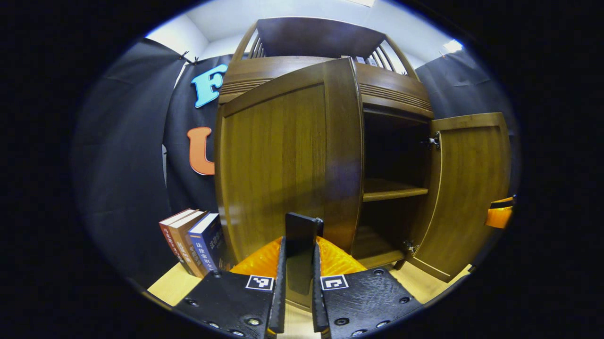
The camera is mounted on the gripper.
[request] From the camera's point of view, which is nearer: pixel 288,231 or pixel 190,137?
[reply] Pixel 288,231 is closer to the camera.
[request] Straight-line distance, pixel 190,137 to pixel 199,231? (in cm)
[reply] Best guess: 63.1 cm.
[request] Straight-line distance, pixel 185,119 to pixel 362,222? (in cm)
[reply] Roughly 112.3 cm.
[request] Can you estimate how far pixel 288,231 is from pixel 371,205? (in cm)
[reply] It comes to 59.9 cm.
[request] Is pixel 373,167 nearer than 20 cm to the camera or not? Write 1 for yes and 0 for no.
[reply] 0
[request] Identify whichever of pixel 185,119 and pixel 199,231 lies farther from the camera.
[reply] pixel 185,119
[request] Need depth of pixel 362,222 from the camera. (in cm)
[reply] Pixel 362,222 sits about 63.5 cm away.
[request] How far away from the viewer does pixel 371,205 sit? (in cm)
[reply] Close to 61.3 cm.
